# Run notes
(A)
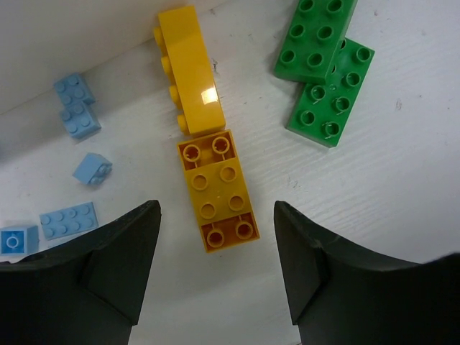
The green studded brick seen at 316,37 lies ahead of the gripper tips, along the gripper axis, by 7.6 centimetres.
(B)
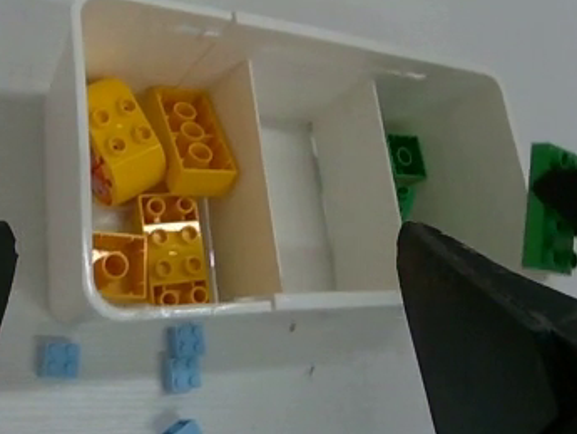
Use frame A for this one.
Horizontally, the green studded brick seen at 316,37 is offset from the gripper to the right.
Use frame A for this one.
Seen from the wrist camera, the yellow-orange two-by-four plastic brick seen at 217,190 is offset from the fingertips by 0.2 centimetres left.
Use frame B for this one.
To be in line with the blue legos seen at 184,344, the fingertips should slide 2.2 centimetres left.
